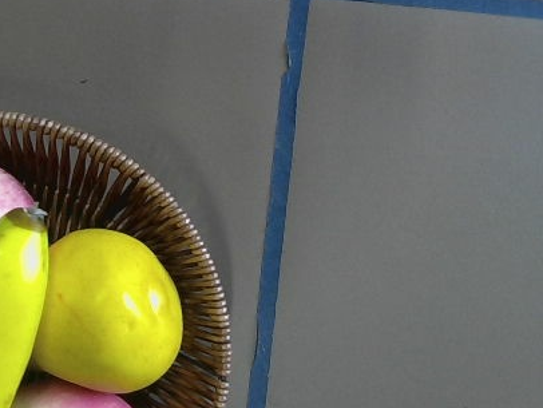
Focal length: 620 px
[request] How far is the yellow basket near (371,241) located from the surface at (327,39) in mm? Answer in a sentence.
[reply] I can't find the yellow basket in this picture.
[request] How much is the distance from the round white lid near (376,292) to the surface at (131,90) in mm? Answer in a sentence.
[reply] I don't see any round white lid in this image.
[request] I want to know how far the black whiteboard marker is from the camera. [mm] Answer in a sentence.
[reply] There isn't a black whiteboard marker in this view.
[request] Locate the round yellow fruit and estimate the distance from the camera (mm).
[reply] (103,308), 250 mm
